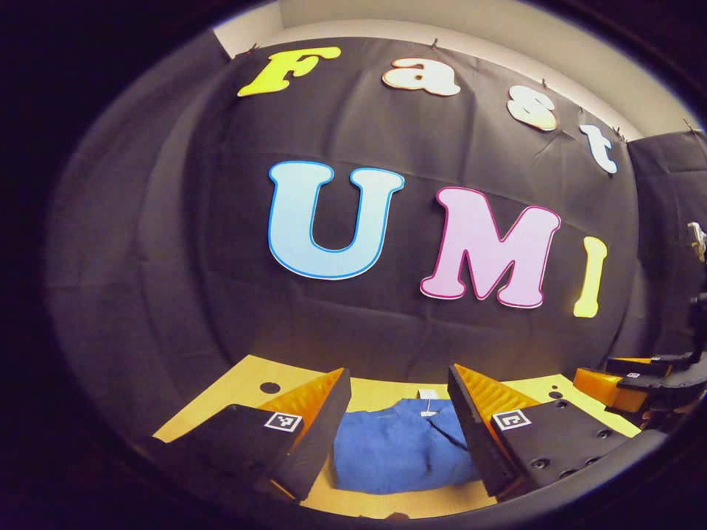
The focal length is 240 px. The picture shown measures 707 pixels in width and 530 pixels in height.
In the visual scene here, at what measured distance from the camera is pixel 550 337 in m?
0.49

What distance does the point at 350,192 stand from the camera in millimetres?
491

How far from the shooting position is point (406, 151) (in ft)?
1.55

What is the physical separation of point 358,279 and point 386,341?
7.48 inches

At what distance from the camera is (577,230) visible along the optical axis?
0.45 metres

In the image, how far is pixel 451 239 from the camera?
18.82 inches

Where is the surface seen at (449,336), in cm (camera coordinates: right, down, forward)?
(23.6, 20.4, 53.0)

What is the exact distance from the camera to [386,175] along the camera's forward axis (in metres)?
0.48

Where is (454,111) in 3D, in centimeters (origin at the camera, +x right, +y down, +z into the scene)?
(23.5, -45.6, 44.2)

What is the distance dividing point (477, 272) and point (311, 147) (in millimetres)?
505

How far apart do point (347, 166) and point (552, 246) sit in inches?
22.47

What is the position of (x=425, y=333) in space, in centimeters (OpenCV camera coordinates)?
(17.2, 19.4, 53.6)

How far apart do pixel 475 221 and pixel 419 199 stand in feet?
0.45

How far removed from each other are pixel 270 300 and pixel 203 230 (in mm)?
272

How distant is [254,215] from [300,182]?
13.7 cm

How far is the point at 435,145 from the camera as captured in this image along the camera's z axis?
0.46m

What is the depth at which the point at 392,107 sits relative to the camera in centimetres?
45.7

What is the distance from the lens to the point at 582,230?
0.45m
